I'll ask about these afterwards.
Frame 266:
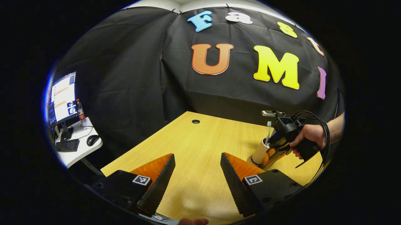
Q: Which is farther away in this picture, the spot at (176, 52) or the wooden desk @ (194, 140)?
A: the spot at (176, 52)
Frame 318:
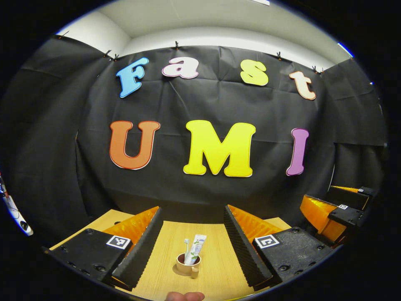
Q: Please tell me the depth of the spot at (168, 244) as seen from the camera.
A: 39.7 centimeters
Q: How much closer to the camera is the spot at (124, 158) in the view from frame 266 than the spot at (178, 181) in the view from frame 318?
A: 37.5 centimeters
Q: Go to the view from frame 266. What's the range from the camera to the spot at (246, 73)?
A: 53.3 centimeters
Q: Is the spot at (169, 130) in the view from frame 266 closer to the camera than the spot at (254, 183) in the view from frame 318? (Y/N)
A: Y
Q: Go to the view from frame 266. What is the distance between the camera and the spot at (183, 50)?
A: 59.3 centimeters
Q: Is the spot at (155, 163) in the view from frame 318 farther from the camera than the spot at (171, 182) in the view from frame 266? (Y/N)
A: Y
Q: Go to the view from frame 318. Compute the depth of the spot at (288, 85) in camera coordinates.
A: 62.3 centimeters
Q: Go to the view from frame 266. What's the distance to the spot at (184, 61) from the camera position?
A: 61.8 centimeters
